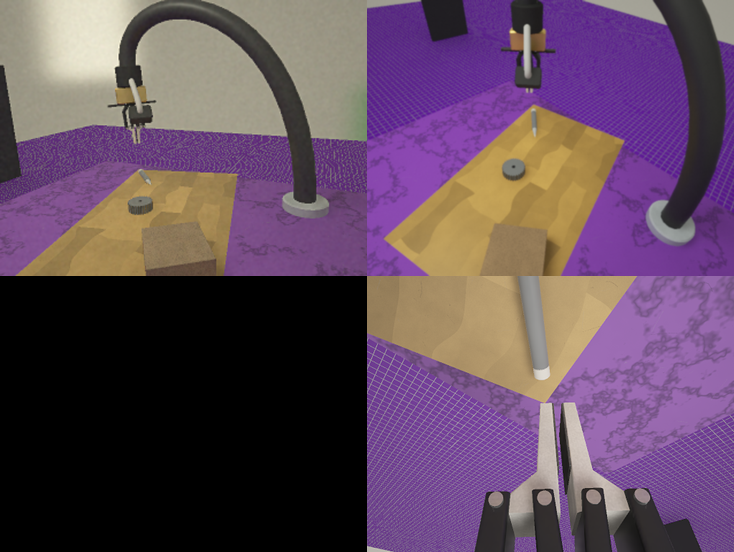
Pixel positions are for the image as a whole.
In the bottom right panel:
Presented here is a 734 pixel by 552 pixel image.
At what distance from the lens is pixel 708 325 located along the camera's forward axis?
192mm

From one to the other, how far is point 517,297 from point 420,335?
9.2 cm

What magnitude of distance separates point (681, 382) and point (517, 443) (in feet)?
4.607

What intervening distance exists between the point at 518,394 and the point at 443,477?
194.1 cm

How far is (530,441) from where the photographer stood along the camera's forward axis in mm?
1562

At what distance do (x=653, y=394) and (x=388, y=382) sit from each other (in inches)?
54.00

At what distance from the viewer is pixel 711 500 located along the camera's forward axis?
2158 millimetres

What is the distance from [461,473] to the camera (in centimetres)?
185.7

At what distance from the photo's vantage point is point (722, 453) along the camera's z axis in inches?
65.36

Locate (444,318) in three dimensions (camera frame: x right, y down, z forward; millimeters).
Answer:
(-88, -78, 182)

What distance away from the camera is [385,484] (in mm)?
1978

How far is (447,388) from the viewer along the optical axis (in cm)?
123.1

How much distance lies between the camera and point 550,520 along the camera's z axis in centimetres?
6.9

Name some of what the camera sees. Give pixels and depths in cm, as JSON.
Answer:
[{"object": "marker", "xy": [532, 307], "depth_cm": 16.3}]

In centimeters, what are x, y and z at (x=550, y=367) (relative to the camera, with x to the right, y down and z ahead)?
(-0.1, -4.4, 21.8)
